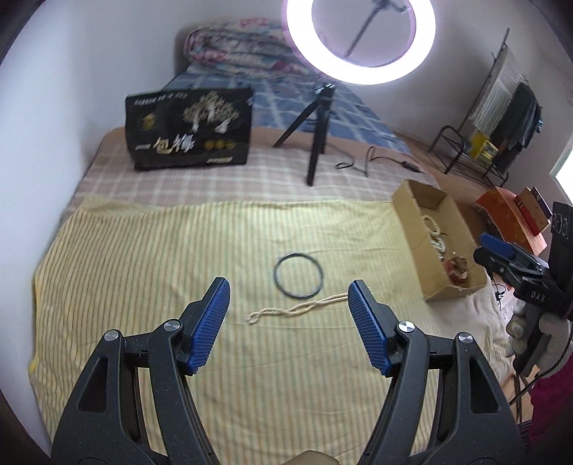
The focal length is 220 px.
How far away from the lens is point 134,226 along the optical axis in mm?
273

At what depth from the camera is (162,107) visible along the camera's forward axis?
0.292 metres

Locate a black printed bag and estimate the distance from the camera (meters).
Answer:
[189,129], 0.335 meters

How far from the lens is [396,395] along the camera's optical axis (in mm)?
43

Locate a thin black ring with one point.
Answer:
(298, 275)

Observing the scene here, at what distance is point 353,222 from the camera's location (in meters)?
0.388

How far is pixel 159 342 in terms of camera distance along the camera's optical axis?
0.201ft

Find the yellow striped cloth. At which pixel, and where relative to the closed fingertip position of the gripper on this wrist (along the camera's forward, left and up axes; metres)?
(143, 272), offset (0.109, 0.187, -0.025)

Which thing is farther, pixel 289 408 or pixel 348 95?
pixel 348 95

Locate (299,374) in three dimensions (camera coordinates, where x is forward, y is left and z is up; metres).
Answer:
(0.217, -0.014, -0.175)

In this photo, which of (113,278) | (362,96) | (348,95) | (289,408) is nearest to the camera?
(289,408)

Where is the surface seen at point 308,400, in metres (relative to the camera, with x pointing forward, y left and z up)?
(0.198, -0.025, -0.205)

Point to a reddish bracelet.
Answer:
(457, 270)

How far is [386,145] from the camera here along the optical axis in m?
0.707

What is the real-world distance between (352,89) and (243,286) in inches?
68.80

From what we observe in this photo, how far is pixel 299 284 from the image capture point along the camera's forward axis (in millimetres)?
292

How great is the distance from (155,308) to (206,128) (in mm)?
300

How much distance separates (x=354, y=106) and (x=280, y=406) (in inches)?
45.75

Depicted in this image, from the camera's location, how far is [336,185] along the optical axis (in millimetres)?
449

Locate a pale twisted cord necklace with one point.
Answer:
(297, 307)

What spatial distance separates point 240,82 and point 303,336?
3.211 feet

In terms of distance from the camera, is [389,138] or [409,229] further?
[389,138]

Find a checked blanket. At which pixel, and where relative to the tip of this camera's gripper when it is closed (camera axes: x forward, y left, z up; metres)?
(250,175), offset (0.275, 0.069, 0.131)
